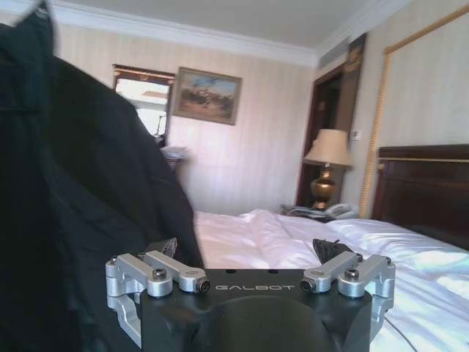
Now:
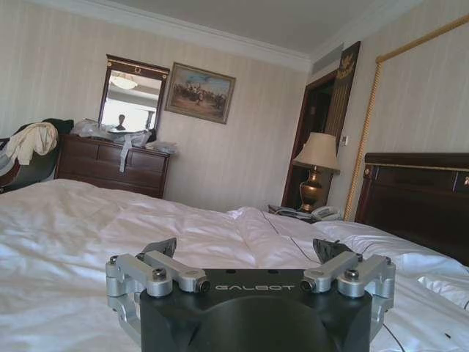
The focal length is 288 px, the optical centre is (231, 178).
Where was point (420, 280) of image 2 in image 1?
[439, 281]
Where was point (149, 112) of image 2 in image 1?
[160, 117]
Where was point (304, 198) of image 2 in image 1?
[317, 196]
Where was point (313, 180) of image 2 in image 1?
[325, 177]
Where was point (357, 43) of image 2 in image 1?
[363, 35]
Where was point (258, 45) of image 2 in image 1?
[262, 43]
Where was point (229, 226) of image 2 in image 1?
[241, 231]
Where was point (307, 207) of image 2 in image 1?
[320, 205]
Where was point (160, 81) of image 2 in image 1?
[167, 87]
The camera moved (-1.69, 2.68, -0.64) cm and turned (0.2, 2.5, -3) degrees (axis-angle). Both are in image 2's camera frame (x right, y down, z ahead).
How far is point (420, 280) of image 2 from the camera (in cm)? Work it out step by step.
Same point in image 1: (439, 281)
Lens distortion: small
Without the rotation = (439, 281) rotated by (-0.2, -2.5, 3) degrees = (415, 289)
Shift in y = 289 - 280 = 9 px, too small to triangulate
Depth by eye ≈ 100.2 cm
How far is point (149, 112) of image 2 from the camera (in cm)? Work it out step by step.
Same point in image 1: (160, 117)
Lens distortion: small
Without the rotation = (160, 117) rotated by (-0.2, -2.5, 3) degrees = (150, 113)
Shift in x = 150 - 149 = 1 px, too small to triangulate
Depth by eye ≈ 359.5 cm
